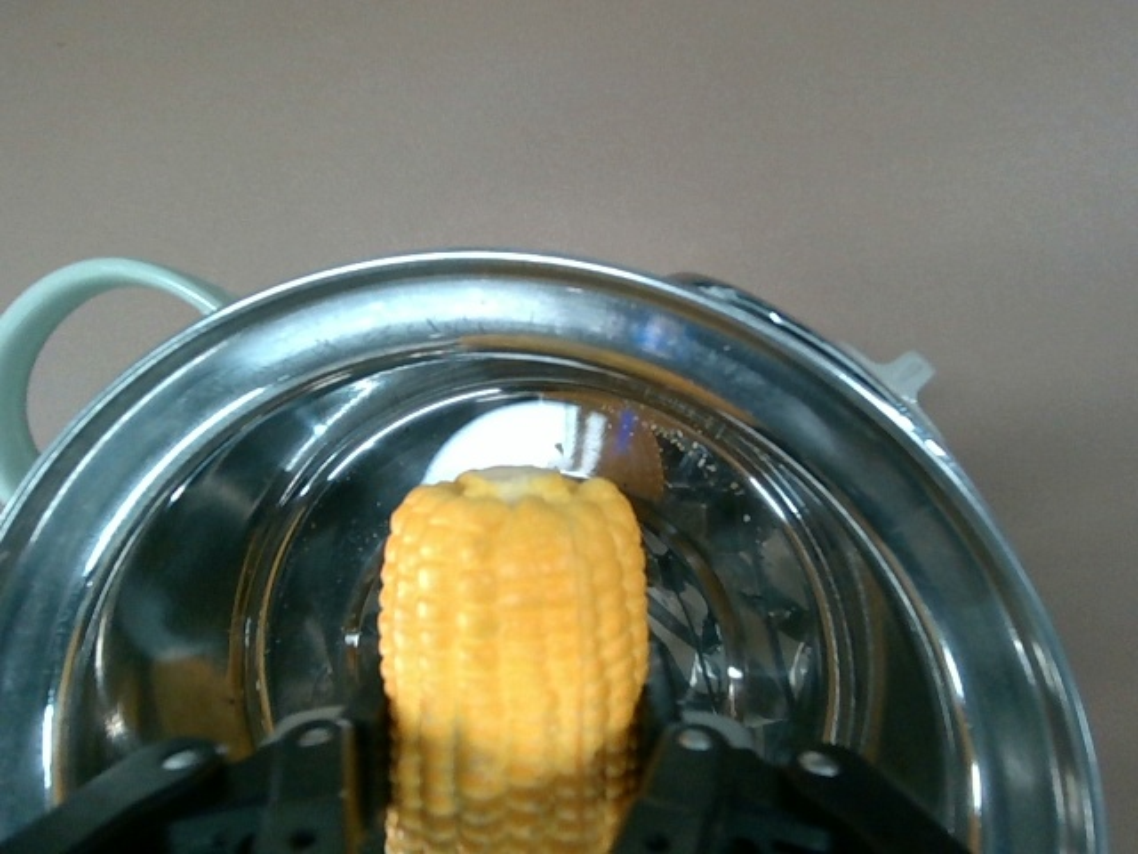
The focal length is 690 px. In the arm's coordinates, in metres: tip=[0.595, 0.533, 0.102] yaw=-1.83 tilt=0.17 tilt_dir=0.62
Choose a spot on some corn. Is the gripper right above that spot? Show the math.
Corn: pixel (512, 607)
Spot straight below the gripper: (528, 680)
Error right in the image ≈ 0.005 m (as if seen from straight overhead; perspective puts the point's pixel left of the landing spot)
Error up in the image ≈ 0.028 m
Image right, in the arm's axes = (cos(yaw), sin(yaw)) = (cos(-1.83), sin(-1.83)) = (-0.256, -0.967)
Image up, in the arm's axes = (-sin(yaw), cos(yaw)) = (0.967, -0.256)
Move = error right · image right + error up · image up = 0.005 · (-0.256, -0.967) + 0.028 · (0.967, -0.256) = (0.026, -0.012) m
Target = tip + move = (0.595, 0.533) + (0.026, -0.012) = (0.621, 0.521) m
Length of the move = √(0.026² + (-0.012)²) = 0.029 m
Lined up (within 0.02 m)? 0.029 ≥ 0.02, so no
